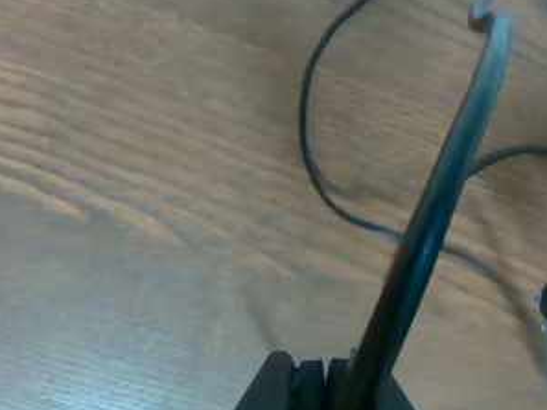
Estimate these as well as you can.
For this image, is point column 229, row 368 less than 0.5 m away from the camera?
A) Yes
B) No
A
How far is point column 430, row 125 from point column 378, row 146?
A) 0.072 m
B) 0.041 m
B
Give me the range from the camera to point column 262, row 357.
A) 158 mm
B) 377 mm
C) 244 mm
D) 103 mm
B
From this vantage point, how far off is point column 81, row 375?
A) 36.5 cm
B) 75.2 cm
A
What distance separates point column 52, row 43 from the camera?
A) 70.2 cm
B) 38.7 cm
B
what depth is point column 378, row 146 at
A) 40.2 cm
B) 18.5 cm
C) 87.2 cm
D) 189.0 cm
A
